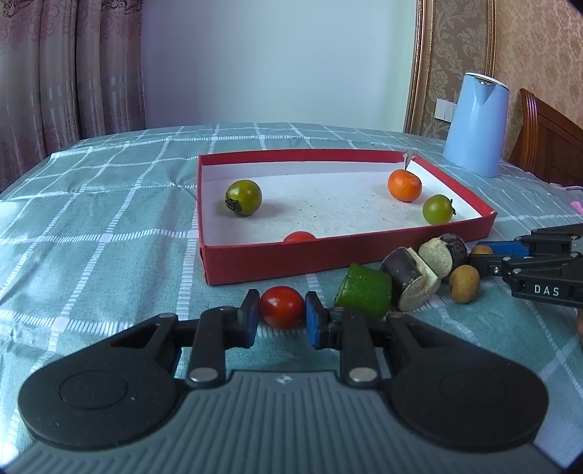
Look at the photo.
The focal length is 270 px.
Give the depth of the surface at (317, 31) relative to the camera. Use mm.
Approximately 897 mm.

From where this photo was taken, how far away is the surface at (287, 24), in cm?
Approximately 89.0 cm.

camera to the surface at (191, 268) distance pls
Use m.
Approximately 0.193 m.

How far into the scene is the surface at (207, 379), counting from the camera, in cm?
Approximately 5.9 cm.

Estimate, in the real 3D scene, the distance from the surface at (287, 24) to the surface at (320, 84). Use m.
Approximately 0.311 m.

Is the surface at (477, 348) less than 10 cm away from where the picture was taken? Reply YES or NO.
YES.

